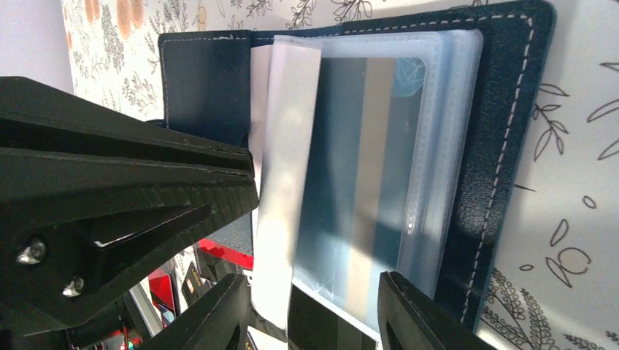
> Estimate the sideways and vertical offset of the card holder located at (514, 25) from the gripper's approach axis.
Right: 4.3 centimetres, then up: 7.3 centimetres.
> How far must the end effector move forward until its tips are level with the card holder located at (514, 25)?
0.6 centimetres.
